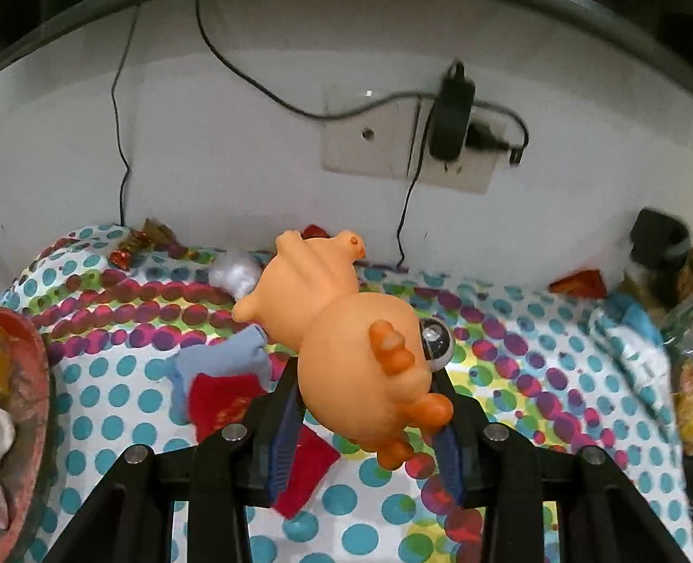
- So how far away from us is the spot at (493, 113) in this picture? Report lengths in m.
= 0.270
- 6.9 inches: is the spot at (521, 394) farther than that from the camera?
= yep
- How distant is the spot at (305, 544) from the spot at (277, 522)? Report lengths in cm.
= 2.5
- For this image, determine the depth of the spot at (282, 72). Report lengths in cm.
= 27.3
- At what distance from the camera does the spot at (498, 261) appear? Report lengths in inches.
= 14.9
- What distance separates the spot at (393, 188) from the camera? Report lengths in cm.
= 34.0
